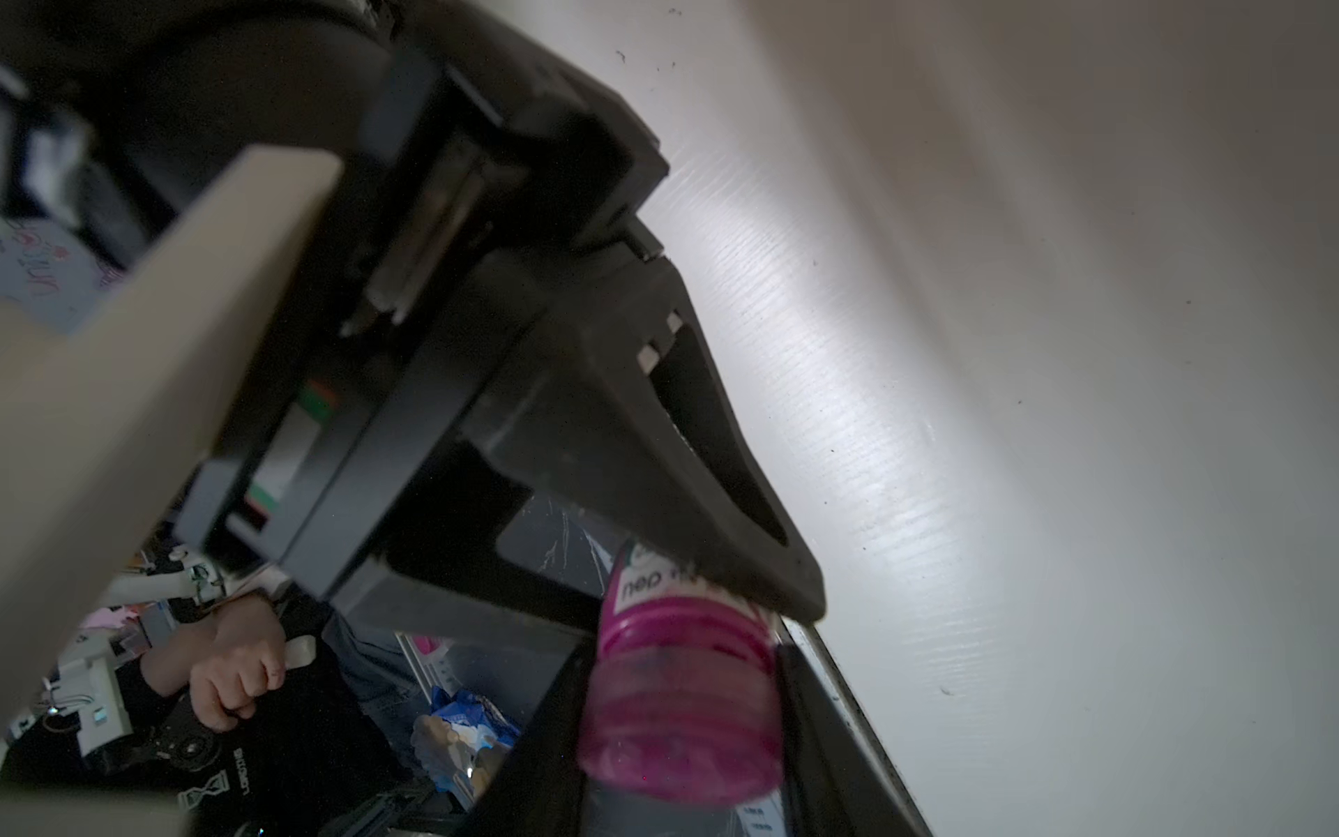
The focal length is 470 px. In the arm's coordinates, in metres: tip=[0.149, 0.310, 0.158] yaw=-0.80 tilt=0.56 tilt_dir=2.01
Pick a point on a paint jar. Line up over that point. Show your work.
Paint jar: pixel (681, 719)
Where the gripper would land: (678, 679)
Offset right in the image ≈ 0.009 m
Offset up in the image ≈ 0.009 m (measured parallel to the ground, though from here the point appears below the landing spot)
Image right, in the arm's axes = (cos(yaw), sin(yaw)) = (cos(-0.80), sin(-0.80)) = (0.697, -0.717)
Image up, in the arm's axes = (-sin(yaw), cos(yaw)) = (0.717, 0.697)
Move = offset right × image right + offset up × image up = 0.009 × (0.697, -0.717) + 0.009 × (0.717, 0.697) = (0.013, 0.000) m
Goal = tip + move = (0.149, 0.310) + (0.013, 0.000) = (0.162, 0.310) m
Length of the move = √(0.013² + 0.000²) = 0.013 m
Lined up to begin with (within 0.02 m)? 0.013 < 0.02, so yes
